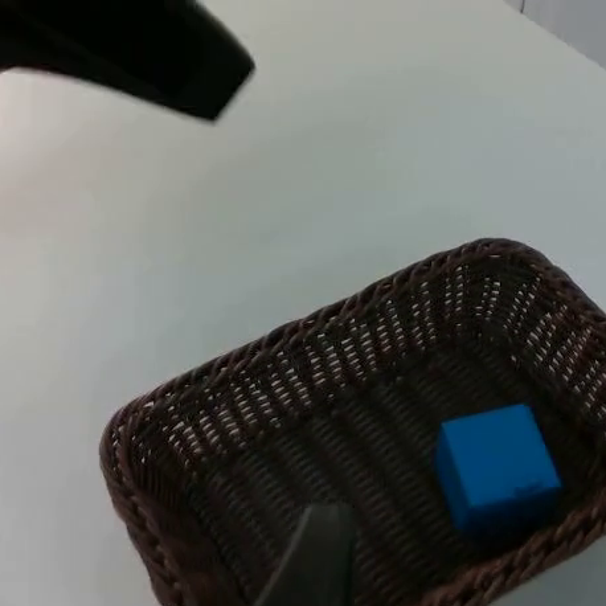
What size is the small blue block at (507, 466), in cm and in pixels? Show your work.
Real size: about 6.6 cm
Edges: (440, 486), (549, 455)
Apparent size = sqrt((549 - 440)^2 + (486 - 455)^2) = 113 px
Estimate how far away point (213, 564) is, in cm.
44.8
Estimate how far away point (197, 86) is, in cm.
20.9
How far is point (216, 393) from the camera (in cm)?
46.7
